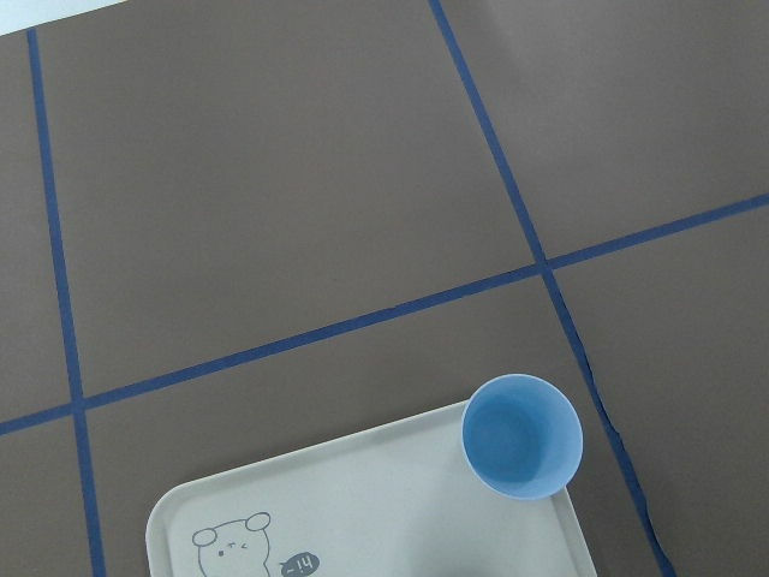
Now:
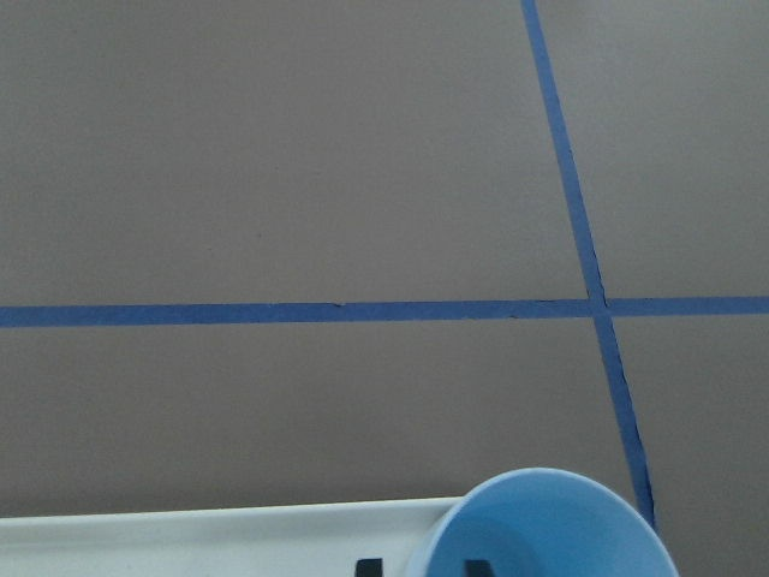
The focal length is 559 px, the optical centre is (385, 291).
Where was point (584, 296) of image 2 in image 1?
[533, 262]
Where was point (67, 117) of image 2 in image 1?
[204, 239]
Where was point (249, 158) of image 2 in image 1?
[314, 233]
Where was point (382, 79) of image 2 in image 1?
[377, 153]
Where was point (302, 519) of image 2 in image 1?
[404, 426]
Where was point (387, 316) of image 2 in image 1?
[420, 307]
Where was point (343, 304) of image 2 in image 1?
[393, 307]
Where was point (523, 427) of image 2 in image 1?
[511, 349]
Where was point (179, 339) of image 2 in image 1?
[312, 351]
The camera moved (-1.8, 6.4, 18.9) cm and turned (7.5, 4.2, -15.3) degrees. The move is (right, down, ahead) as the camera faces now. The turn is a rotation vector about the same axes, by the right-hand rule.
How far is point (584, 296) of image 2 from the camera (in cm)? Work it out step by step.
Match in image 1: (533, 262)
Lens distortion: small
Without the rotation = (533, 262) rotated by (-7.5, -4.2, 15.3) degrees = (484, 369)
Disparity in x = 484 − 584 = -100 px
Pixels from centre = 484 − 385 = 99 px
Depth = (focal length × move right − pixels from centre × move ahead) / disparity = (559 × (-1.8) − 99 × 18.9) / (-100) = (-1006.2 − 1871.1) / (-100) = -2877.3 / (-100) = 28.8 cm
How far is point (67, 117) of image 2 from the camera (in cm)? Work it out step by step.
Match in image 1: (204, 239)
Lens distortion: small
Without the rotation = (204, 239) rotated by (-7.5, -4.2, 15.3) degrees = (171, 259)
Disparity in y = 259 − 117 = 142 px
Pixels from centre = 259 − 291 = -32 px
Depth = (focal length × move down − pixels from centre × move ahead) / disparity = (559 × 6.4 − (-32) × 18.9) / 142 = (3577.6 − (-604.8)) / 142 = 4182.4 / 142 = 29.5 cm
